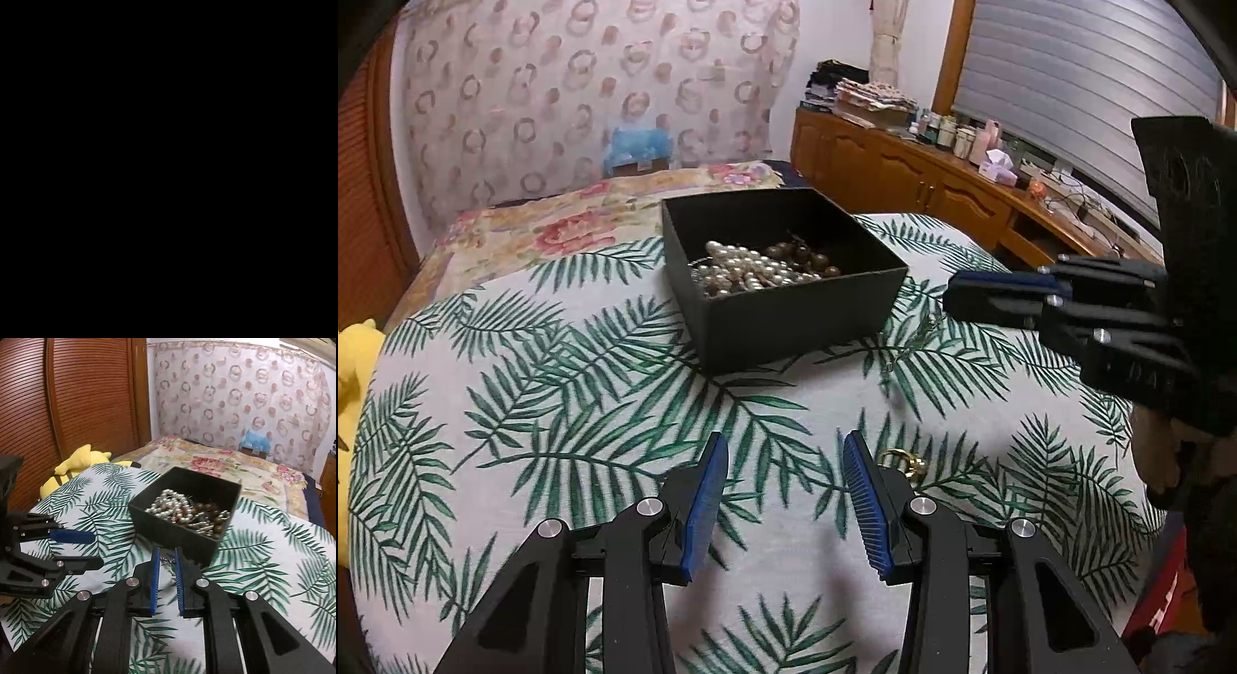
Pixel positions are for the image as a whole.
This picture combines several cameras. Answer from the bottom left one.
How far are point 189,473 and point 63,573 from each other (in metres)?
0.243

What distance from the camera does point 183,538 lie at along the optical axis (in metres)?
0.183

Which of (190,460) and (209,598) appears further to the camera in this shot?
(190,460)

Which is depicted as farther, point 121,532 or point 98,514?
point 98,514

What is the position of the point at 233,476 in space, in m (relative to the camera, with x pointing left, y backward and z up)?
(-0.422, -0.954, 0.193)

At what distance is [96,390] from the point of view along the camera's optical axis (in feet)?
2.634

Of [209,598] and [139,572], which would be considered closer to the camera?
[209,598]

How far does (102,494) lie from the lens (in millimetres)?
333

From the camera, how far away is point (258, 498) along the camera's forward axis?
0.763 metres

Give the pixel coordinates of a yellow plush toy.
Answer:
[77, 470]

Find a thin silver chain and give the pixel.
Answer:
[166,561]

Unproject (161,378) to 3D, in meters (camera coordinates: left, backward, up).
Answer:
(0.084, -1.695, 1.771)

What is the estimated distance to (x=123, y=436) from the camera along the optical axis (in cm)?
120.6

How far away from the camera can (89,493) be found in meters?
0.344

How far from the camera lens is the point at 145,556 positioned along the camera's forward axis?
0.694 feet

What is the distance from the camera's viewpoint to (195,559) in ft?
0.648

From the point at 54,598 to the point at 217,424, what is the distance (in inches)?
84.35

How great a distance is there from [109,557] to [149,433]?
236.3 centimetres

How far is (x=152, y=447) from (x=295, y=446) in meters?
1.642

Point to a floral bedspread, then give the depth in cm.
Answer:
(219, 459), 114.5 cm
